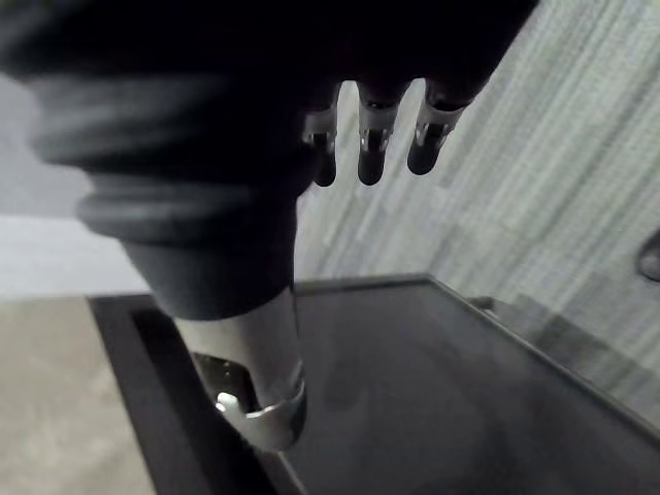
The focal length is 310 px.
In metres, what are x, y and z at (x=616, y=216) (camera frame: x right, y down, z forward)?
(0.452, -0.066, 0.471)

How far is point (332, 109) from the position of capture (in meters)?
0.140

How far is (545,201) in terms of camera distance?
1.732ft

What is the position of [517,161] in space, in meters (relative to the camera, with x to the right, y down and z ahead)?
(0.351, -0.176, 0.556)

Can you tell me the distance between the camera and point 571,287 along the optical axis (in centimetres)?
50.8

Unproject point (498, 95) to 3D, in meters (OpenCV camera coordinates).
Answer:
(0.332, -0.307, 0.581)

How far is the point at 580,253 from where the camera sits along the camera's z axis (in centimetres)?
49.8

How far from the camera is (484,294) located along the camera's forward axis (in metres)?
0.593

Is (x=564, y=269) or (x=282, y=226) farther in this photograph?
(x=564, y=269)

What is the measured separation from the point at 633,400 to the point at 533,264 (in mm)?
242

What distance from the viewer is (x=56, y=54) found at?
0.041 m

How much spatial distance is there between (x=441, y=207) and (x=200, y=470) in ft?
1.999

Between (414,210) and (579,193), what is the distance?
28.1 centimetres

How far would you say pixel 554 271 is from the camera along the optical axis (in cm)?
52.3

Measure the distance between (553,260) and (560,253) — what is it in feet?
0.051

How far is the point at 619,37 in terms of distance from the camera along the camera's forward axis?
1.538ft

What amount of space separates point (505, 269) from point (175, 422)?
0.575 metres

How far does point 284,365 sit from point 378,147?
0.447 feet

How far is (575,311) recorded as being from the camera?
0.506 metres

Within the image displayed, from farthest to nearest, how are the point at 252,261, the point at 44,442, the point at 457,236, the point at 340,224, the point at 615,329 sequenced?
the point at 340,224 → the point at 457,236 → the point at 615,329 → the point at 44,442 → the point at 252,261

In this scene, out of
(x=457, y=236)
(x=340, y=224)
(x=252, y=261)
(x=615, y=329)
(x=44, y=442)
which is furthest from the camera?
(x=340, y=224)

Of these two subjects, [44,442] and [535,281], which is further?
[535,281]

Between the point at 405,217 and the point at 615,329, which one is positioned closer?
the point at 615,329
